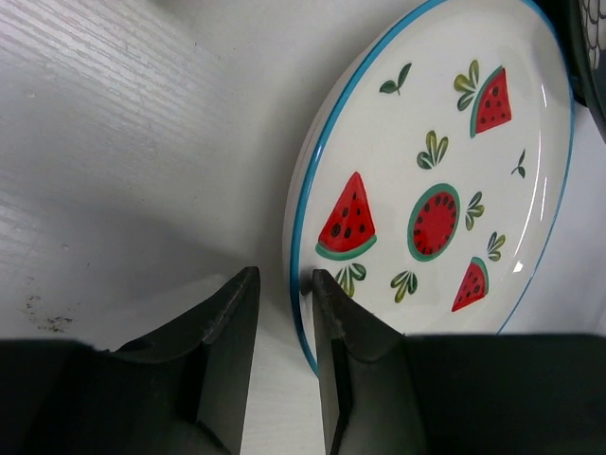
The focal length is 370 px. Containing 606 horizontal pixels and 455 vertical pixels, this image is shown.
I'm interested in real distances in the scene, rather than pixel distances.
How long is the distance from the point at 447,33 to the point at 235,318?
0.496 feet

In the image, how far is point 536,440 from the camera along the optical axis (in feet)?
0.095

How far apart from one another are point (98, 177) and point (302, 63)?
8.4cm

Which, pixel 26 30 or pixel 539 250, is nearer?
pixel 26 30

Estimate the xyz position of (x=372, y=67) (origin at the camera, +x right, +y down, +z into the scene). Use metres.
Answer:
(0.030, -0.067, 0.148)

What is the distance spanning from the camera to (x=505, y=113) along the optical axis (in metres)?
0.204

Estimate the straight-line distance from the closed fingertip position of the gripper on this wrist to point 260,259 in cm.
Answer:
1.5

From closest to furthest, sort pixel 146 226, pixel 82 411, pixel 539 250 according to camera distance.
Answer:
pixel 82 411 < pixel 146 226 < pixel 539 250

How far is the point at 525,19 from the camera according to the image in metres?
0.176

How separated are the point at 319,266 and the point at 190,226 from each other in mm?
57

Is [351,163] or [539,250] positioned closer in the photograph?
[351,163]

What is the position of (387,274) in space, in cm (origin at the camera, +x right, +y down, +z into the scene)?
(4.6, 2.1, 19.1)

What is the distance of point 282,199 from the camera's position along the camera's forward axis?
6.07 inches

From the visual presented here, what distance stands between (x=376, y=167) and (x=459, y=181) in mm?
64

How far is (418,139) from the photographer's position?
17.5 centimetres

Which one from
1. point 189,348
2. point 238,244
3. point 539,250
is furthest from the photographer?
point 539,250

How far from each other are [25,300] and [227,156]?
8.0 cm

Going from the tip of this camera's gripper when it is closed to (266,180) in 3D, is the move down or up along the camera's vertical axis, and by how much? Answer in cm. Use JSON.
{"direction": "up", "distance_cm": 3.8}

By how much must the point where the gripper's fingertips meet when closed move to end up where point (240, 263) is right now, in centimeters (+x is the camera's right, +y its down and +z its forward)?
(-1.9, -0.4, 0.3)

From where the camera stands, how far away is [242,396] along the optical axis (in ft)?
0.388

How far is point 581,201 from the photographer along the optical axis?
1.053 feet

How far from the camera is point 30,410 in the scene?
3.1cm

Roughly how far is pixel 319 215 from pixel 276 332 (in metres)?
0.060

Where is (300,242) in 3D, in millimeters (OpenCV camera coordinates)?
(1, 4, 151)

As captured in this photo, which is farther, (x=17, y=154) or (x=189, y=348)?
(x=17, y=154)

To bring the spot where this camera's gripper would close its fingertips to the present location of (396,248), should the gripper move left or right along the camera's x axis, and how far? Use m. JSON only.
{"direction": "right", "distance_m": 0.055}

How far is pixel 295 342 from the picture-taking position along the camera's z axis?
183 mm
